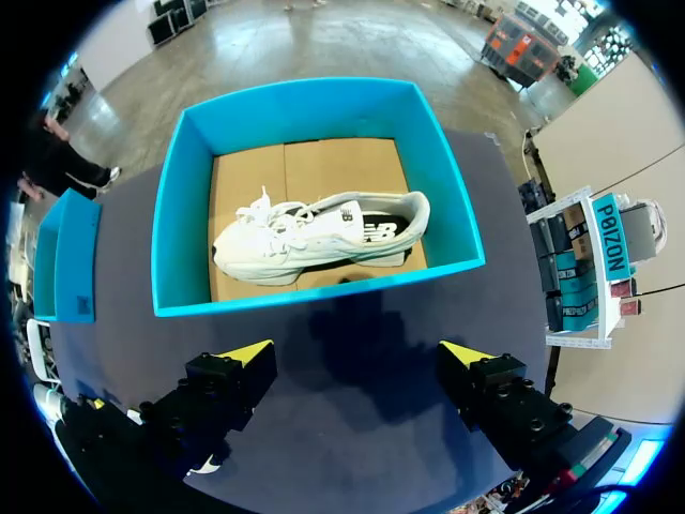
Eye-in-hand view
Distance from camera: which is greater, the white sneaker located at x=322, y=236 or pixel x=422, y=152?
pixel x=422, y=152
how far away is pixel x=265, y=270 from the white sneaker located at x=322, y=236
89 millimetres
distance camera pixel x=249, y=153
345 millimetres
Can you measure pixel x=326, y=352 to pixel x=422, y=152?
338 millimetres
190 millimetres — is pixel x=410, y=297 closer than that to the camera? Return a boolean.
false
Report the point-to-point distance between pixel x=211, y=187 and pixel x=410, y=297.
394 millimetres
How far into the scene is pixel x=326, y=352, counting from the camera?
318 millimetres
